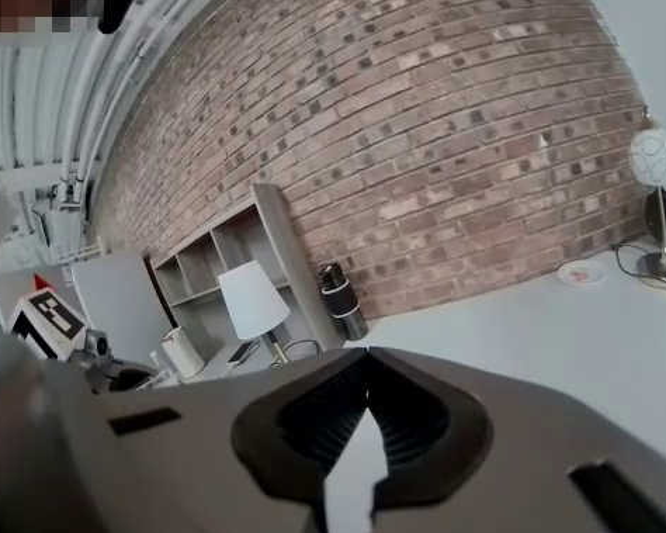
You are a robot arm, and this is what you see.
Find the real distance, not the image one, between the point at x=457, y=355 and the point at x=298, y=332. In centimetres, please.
64.0 cm
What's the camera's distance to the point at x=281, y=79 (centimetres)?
59.7 cm
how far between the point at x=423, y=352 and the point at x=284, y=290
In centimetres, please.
55.1 cm
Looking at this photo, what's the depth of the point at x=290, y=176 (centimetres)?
70.6 cm
